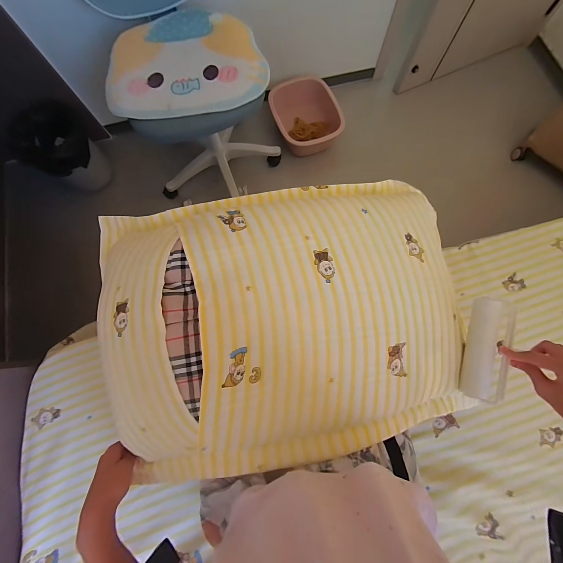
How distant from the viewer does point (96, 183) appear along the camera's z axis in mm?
1066

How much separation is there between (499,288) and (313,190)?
0.45 metres

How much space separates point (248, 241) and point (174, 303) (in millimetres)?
146

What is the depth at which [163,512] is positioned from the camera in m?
0.47

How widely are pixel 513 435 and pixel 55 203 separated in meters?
1.54

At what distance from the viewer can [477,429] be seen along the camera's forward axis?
19.28 inches

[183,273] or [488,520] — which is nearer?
[183,273]

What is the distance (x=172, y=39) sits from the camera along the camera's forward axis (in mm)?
749

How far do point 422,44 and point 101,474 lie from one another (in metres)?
1.66

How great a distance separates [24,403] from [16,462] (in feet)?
0.33

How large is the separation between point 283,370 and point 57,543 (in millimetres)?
530

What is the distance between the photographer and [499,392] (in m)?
0.41

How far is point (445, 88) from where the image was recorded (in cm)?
116.1

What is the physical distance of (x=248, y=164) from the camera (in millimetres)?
1147

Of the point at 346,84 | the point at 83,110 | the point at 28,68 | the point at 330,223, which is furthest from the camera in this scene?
the point at 346,84

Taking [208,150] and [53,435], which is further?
[208,150]

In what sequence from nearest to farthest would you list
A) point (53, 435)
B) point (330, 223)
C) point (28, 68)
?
point (330, 223), point (53, 435), point (28, 68)

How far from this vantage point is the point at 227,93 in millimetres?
736

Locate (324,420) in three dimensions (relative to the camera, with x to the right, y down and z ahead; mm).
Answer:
(60, 196, 367)

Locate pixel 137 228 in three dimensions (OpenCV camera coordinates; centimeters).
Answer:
(-26.7, -9.8, 48.6)

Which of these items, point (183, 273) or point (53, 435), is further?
point (53, 435)

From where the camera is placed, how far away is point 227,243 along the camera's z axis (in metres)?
0.40

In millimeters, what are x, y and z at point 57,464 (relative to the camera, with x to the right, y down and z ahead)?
(-413, 338, 488)
